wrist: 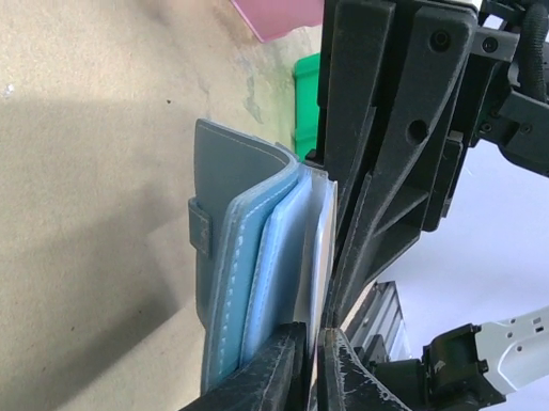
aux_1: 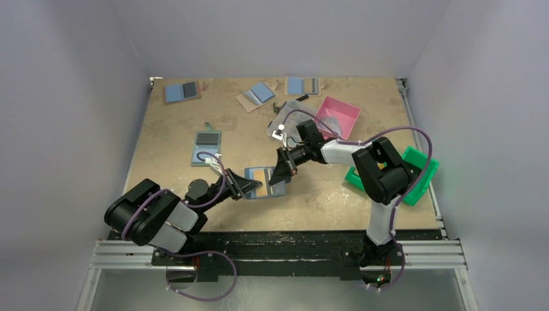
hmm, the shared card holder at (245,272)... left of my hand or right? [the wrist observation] left
